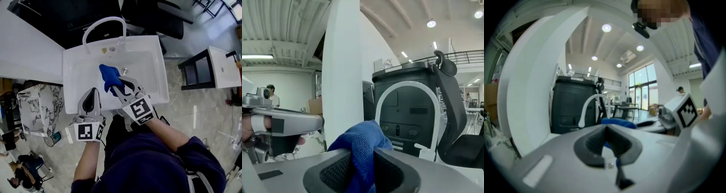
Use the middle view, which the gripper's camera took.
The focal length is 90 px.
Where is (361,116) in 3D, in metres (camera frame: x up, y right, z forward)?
(-0.148, -0.009, 0.618)

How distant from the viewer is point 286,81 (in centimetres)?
274.8

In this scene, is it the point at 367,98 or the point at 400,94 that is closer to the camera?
the point at 400,94

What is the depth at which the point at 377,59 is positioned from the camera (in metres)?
2.176

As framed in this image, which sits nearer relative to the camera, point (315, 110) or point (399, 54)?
point (315, 110)

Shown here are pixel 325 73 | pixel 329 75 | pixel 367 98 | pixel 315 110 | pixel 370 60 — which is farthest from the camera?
pixel 370 60

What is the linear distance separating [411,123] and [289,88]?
3977mm

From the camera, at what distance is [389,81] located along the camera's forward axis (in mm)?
669

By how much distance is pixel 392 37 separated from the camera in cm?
535.0

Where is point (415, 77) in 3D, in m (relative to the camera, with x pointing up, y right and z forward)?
(0.138, 0.359, 0.538)

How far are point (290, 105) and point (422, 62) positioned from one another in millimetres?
3930

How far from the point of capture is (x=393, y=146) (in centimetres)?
59.4

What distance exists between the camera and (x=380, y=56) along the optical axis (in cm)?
230.5

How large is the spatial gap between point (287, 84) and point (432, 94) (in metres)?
4.093

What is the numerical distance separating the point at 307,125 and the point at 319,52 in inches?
113.89

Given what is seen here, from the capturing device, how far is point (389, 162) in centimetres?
6.3

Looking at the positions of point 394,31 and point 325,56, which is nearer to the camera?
point 325,56

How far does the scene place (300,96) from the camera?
9.984 ft

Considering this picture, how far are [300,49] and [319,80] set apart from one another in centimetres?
119.5

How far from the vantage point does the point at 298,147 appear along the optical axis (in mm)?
491

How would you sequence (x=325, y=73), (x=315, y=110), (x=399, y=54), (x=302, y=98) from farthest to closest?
(x=399, y=54) > (x=302, y=98) > (x=315, y=110) > (x=325, y=73)

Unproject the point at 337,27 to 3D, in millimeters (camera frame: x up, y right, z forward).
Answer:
(477, -175, 507)

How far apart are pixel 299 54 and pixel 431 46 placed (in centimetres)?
658.0
